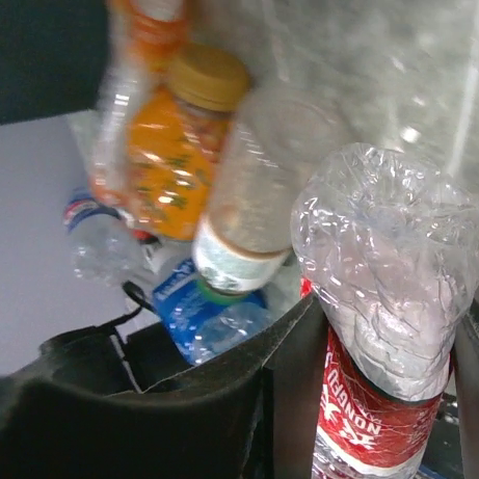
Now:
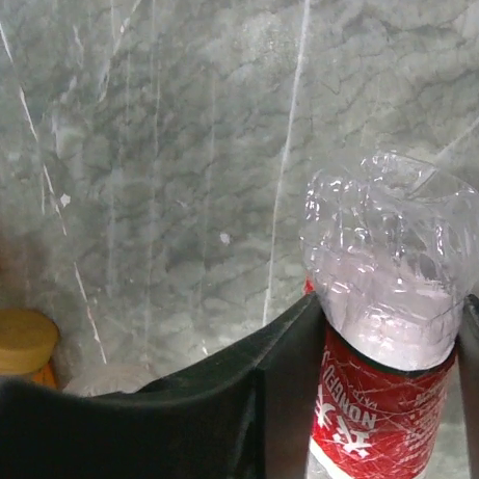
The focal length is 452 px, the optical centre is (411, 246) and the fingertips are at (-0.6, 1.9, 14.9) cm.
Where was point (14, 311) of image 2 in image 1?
[212, 49]
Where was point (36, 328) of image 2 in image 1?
[231, 66]
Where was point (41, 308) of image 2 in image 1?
[235, 51]
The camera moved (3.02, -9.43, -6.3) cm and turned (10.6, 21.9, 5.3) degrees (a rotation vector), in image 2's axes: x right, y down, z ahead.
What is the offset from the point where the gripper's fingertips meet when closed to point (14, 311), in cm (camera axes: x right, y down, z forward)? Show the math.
Match in image 1: (212, 49)
Lens distortion: small
With the camera's turn undone = (212, 49) rotated by (-10.6, -21.9, -5.3) degrees = (-45, 132)
Parallax in y = 132 - 311 = -179 px
Pixels from centre = 132 - 246 = -114 px
Depth = (focal length * move down - pixels from centre * move ahead) / parallax = (452 * (-9.43) - (-114) * (-6.3)) / (-179) = (-4262.36 - 718.2) / (-179) = -4980.56 / (-179) = 27.8 cm
Right of the camera ~ -24.8 cm
Down from the camera ~ 4.0 cm
Offset = (right, down, depth) - fingertips = (-24.8, 4.0, 27.8) - (-0.6, 1.9, 14.9) = (-24.2, 2.1, 12.9) cm
Between the fingers? no
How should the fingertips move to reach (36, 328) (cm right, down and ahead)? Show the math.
Match in image 1: (231, 66)
Lens distortion: small
With the camera's turn undone = (231, 66) rotated by (-10.6, -21.9, -5.3) degrees = (-16, 152)
Parallax in y = 152 - 328 = -176 px
Pixels from centre = 152 - 246 = -94 px
Depth = (focal length * move down - pixels from centre * move ahead) / parallax = (452 * (-9.43) - (-94) * (-6.3)) / (-176) = (-4262.36 - 592.2) / (-176) = -4854.56 / (-176) = 27.6 cm
Right of the camera ~ -23.2 cm
Down from the camera ~ 5.1 cm
Offset = (right, down, depth) - fingertips = (-23.2, 5.1, 27.6) - (-0.6, 1.9, 14.9) = (-22.6, 3.2, 12.7) cm
Between the fingers? no
